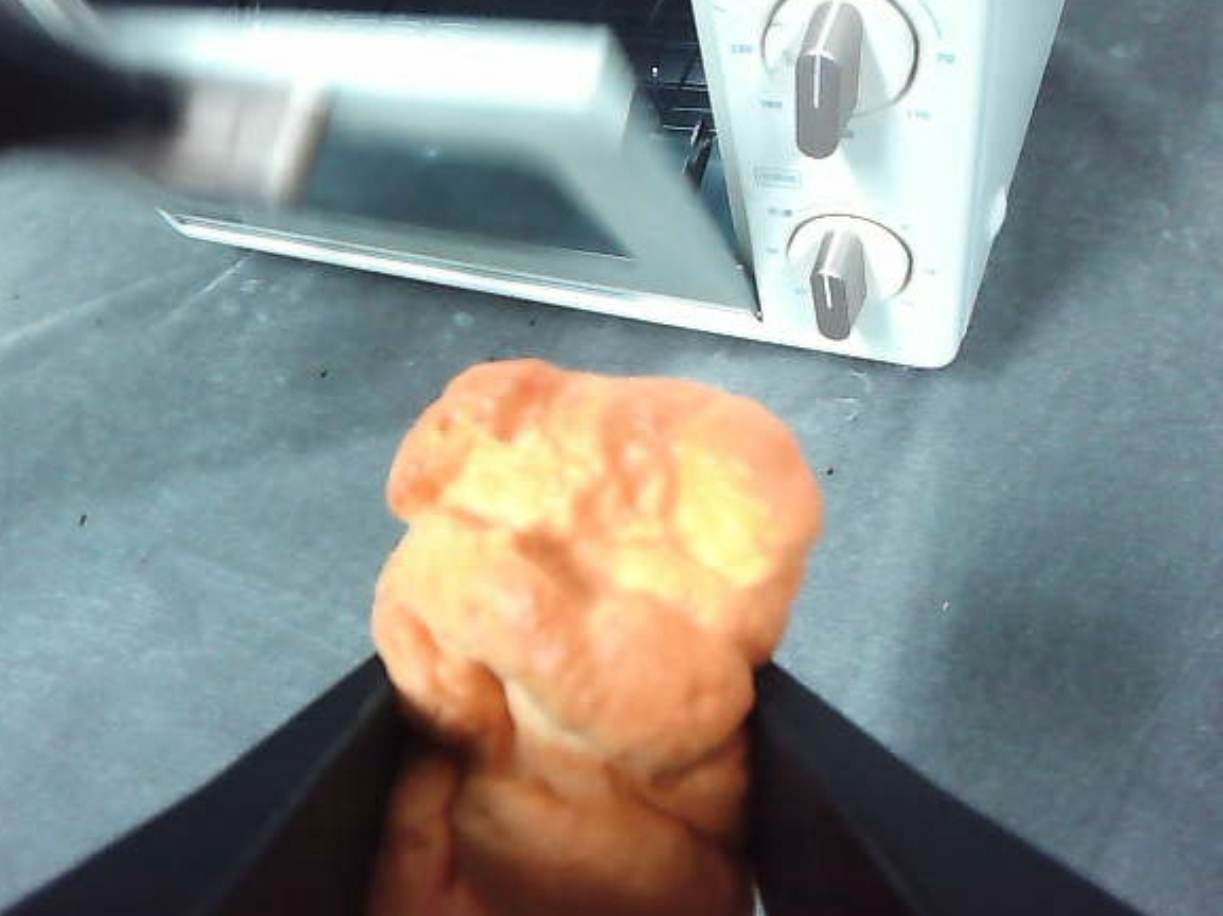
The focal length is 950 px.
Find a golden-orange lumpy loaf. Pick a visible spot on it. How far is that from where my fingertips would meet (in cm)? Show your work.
Where the fingertips would meet: at (569, 673), depth ~ 12.3 cm
Golden-orange lumpy loaf: at (590, 584), depth ~ 9.3 cm
Forward = object depth - fingertip depth = 9.3 - 12.3 = -3.0 cm
Right of the fingertips ~ 0.2 cm
Down from the fingertips ~ -1.6 cm
Distance = sqrt(forward**2 + right**2 + down**2) = sqrt((-3.0)**2 + 0.2**2 + (-1.6)**2) = 3.4 cm
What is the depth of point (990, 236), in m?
0.317
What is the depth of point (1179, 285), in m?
0.342
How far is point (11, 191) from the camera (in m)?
0.586
